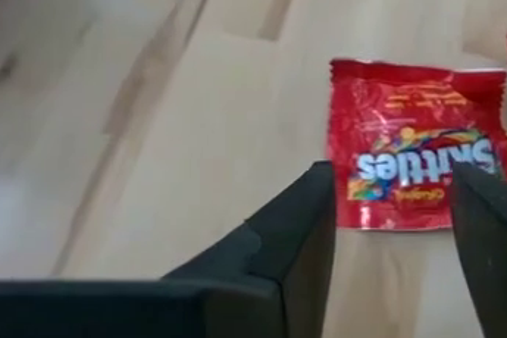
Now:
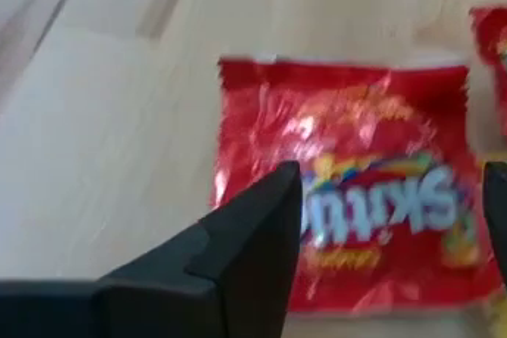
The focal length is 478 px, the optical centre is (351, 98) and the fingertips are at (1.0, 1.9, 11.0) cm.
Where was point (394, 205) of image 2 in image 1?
[454, 160]
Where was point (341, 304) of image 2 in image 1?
[418, 223]
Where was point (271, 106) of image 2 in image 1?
[368, 93]
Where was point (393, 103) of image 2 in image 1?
[454, 94]
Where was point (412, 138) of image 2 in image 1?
[468, 118]
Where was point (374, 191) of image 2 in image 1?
[441, 151]
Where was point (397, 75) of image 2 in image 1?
[457, 75]
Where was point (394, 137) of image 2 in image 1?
[456, 117]
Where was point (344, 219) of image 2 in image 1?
[421, 169]
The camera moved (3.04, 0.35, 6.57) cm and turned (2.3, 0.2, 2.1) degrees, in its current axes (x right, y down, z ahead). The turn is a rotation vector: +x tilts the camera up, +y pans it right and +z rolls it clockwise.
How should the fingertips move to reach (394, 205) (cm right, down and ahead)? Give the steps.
Same point in image 1: (454, 160)
Lens distortion: small
Without the rotation = (454, 160) rotated by (-2.3, -0.2, -2.1) degrees = (455, 176)
Parallax in x = 455 − 394 = 61 px
Pixels from centre = 455 − 351 = 104 px
Depth = (focal length × move right − pixels from centre × move ahead) ÷ parallax = (478 × 3.04 − 104 × 6.57) ÷ 61 = (1453.12 − 683.28) ÷ 61 = 769.84 ÷ 61 = 12.6 cm
Right of the camera = (x − centre x) × depth ÷ focal length = (394 − 351) × 12.6 ÷ 478 = 1.1 cm
Down from the camera = (y − centre y) × depth ÷ focal length = (205 − 98) × 12.6 ÷ 478 = 2.8 cm
From the fingertips = (right, down, depth) − fingertips = (1.1, 2.8, 12.6) − (1.0, 1.9, 11.0) = (0.1, 0.9, 1.6) cm
Between the fingers? maybe
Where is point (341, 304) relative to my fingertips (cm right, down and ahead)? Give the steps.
Same point in image 1: (418, 223)
Lens distortion: small
Without the rotation = (418, 223) rotated by (-2.3, -0.2, -2.1) degrees = (422, 241)
Parallax in x = 422 − 341 = 81 px
Pixels from centre = 422 − 351 = 71 px
Depth = (focal length × move right − pixels from centre × move ahead) ÷ parallax = (478 × 3.04 − 71 × 6.57) ÷ 81 = (1453.12 − 466.47) ÷ 81 = 986.65 ÷ 81 = 12.2 cm
Right of the camera = (x − centre x) × depth ÷ focal length = (341 − 351) × 12.2 ÷ 478 = -0.3 cm
Down from the camera = (y − centre y) × depth ÷ focal length = (304 − 98) × 12.2 ÷ 478 = 5.3 cm
From the fingertips = (right, down, depth) − fingertips = (-0.3, 5.3, 12.2) − (1.0, 1.9, 11.0) = (-1.3, 3.4, 1.2) cm
Between the fingers? no
